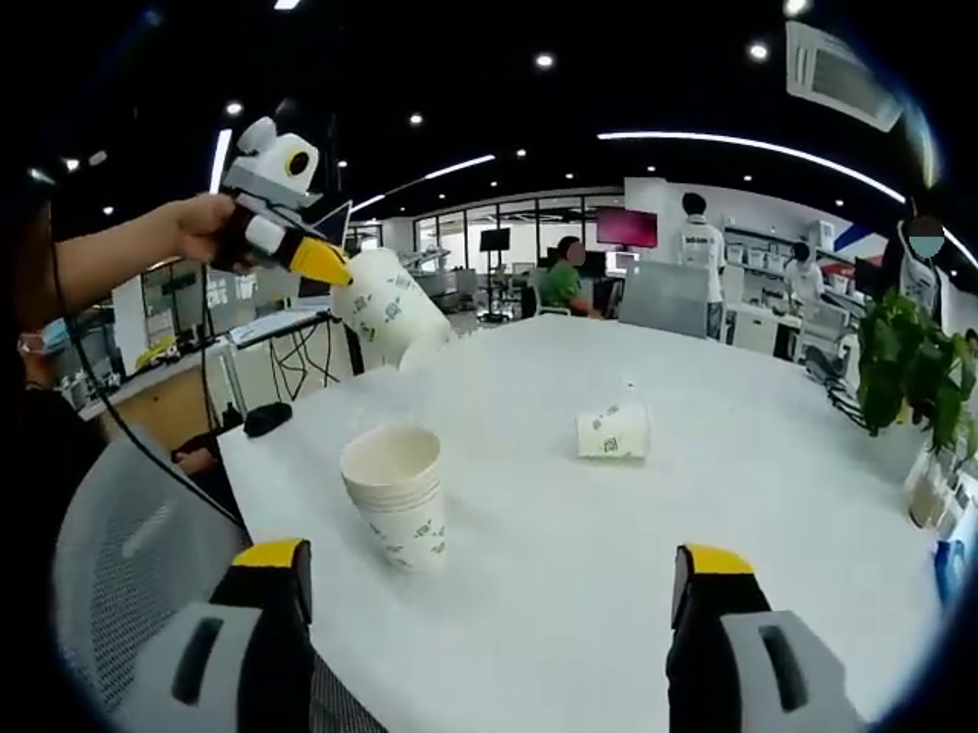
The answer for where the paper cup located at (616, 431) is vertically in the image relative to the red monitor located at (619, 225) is down.
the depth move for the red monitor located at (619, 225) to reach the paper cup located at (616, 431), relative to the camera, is closer
